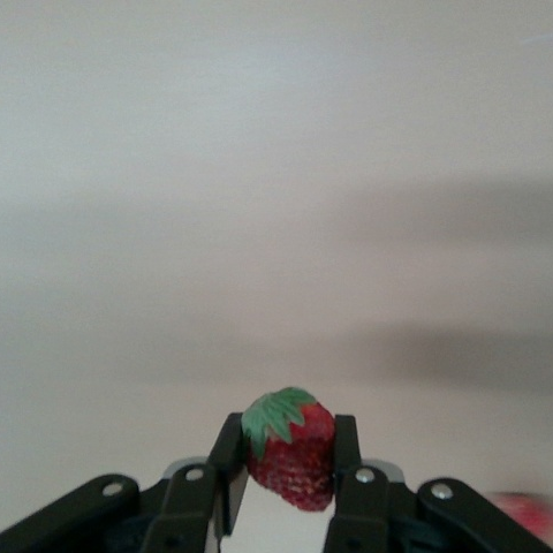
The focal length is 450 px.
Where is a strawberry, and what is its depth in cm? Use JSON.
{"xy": [294, 457], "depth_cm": 13.3}
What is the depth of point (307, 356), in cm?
26.7
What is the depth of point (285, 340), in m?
0.27
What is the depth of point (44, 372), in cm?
30.7
